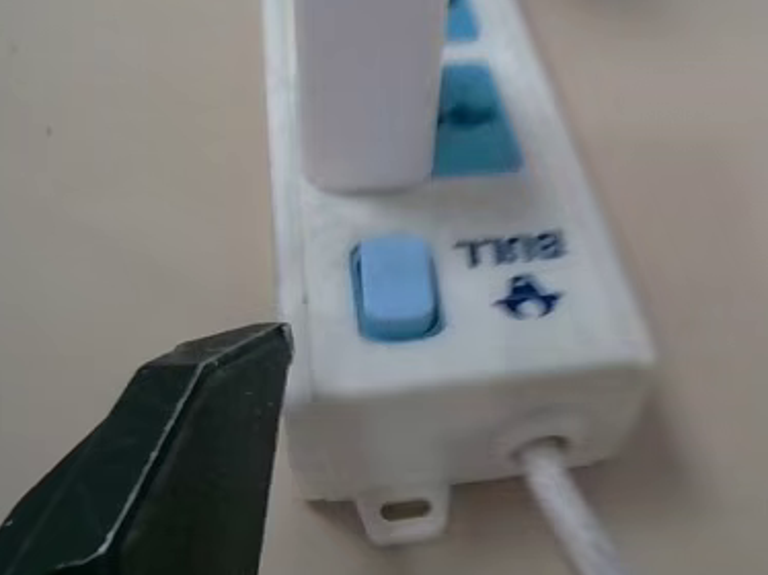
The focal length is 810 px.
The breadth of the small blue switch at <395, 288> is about 0.5 inches.
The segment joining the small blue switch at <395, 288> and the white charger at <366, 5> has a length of 1.7 inches.
